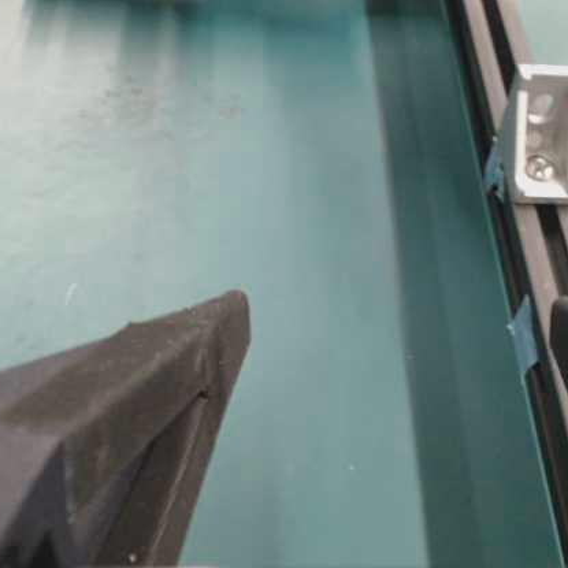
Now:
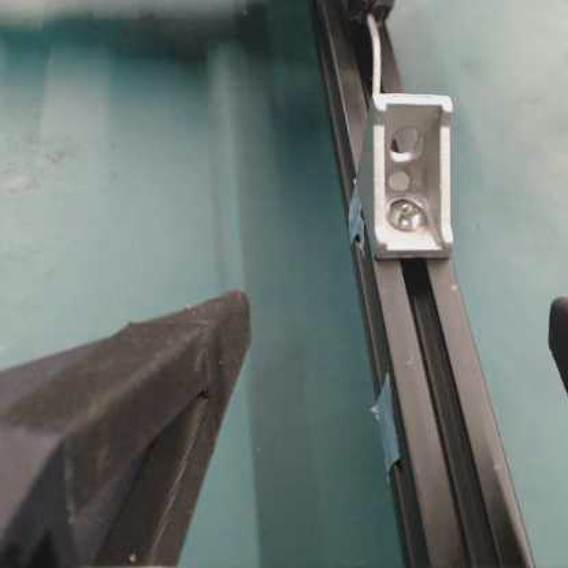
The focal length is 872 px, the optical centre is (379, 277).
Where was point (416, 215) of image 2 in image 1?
[549, 168]
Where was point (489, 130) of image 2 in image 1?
out of view
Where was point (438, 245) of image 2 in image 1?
[567, 194]
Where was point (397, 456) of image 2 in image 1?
[535, 360]
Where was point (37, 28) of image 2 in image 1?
out of view
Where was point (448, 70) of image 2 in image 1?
[560, 44]
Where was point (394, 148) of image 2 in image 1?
[531, 111]
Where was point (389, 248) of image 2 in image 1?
[526, 195]
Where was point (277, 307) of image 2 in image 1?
[419, 244]
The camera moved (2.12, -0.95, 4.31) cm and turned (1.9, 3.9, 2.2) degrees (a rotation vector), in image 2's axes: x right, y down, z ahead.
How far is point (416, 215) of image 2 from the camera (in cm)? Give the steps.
In image 1: (549, 168)
Lens distortion: small
With the camera's turn undone = (549, 168) rotated by (-1.9, -3.9, -2.2) degrees = (484, 193)
Disparity in x = 484 - 416 = 68 px
Pixels from centre = 484 - 379 = 105 px
Depth = (focal length × move right - pixels from centre × move ahead) / disparity = (872 × 2.12 - 105 × 4.31) / 68 = (1848.64 - 452.55) / 68 = 1396.09 / 68 = 20.5 cm
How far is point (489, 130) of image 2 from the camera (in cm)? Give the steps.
In image 1: out of view, so can't triangulate
Depth ≈ 30.8 cm
